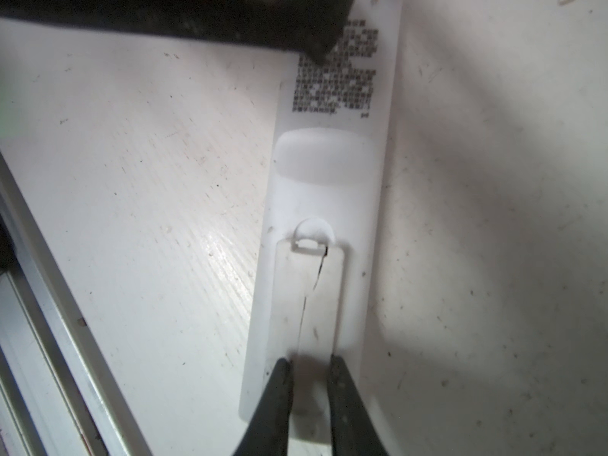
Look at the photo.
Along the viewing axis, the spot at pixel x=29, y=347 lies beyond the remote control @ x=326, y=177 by 39 millimeters.
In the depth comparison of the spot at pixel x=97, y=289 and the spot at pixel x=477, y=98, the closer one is the spot at pixel x=477, y=98.
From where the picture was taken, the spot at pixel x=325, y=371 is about 96 millimeters away.
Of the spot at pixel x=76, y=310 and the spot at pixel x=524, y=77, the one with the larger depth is the spot at pixel x=76, y=310.
